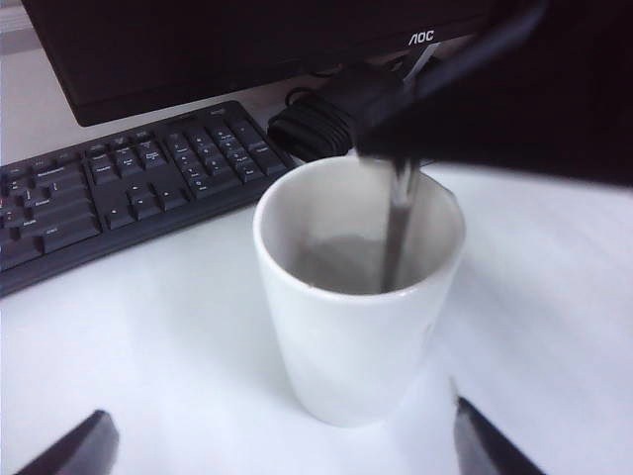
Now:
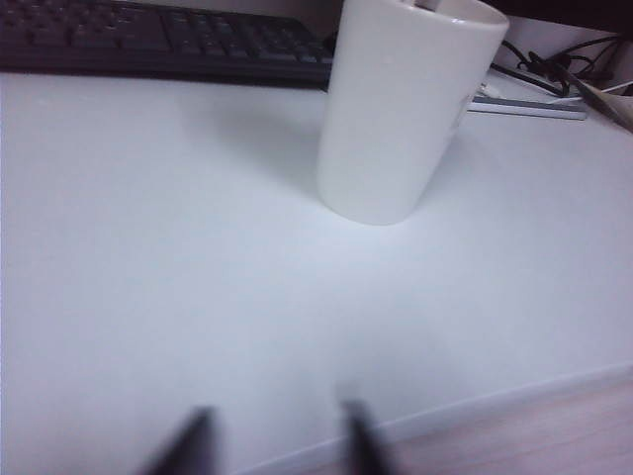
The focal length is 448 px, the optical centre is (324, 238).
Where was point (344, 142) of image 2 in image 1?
[303, 375]
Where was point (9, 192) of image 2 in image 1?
out of view
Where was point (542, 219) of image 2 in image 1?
[555, 327]
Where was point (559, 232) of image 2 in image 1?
[577, 343]
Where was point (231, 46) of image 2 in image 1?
[165, 191]
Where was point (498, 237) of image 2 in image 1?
[509, 383]
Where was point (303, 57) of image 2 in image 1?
[247, 175]
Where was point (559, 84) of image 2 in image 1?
hidden
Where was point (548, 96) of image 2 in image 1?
hidden
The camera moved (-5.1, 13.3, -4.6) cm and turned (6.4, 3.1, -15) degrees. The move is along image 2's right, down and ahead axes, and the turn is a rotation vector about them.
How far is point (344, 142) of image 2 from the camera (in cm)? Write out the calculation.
Same point in image 1: (303, 375)
Lens distortion: small
Corrected for the turn = (303, 375) rotated by (-6.4, -3.1, 15) degrees = (234, 418)
Parallax in y = 418 − 142 = 276 px
Pixels from centre = 418 − 238 = 180 px
Depth = (focal length × move down − pixels from centre × move ahead) / parallax = (448 × 13.3 − 180 × (-4.6)) / 276 = (5958.4 − (-828)) / 276 = 6786.4 / 276 = 24.6 cm
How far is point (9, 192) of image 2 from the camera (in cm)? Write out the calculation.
Same point in image 1: out of view, so can't triangulate
Depth by eye ≈ 22.6 cm
